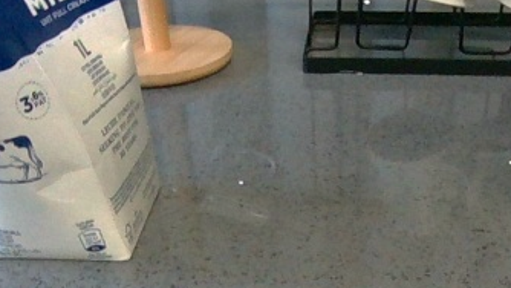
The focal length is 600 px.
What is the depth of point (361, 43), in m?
0.516
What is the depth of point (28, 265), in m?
0.295
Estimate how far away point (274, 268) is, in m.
0.294
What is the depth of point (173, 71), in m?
0.483
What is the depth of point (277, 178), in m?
0.363
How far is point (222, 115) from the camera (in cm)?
44.1
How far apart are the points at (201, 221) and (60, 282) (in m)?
0.079
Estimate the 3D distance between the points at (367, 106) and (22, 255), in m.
0.273
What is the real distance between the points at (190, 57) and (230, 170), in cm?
17.7
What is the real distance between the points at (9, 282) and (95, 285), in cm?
4.2
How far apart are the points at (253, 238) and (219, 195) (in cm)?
5.2
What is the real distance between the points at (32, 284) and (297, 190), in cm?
15.1
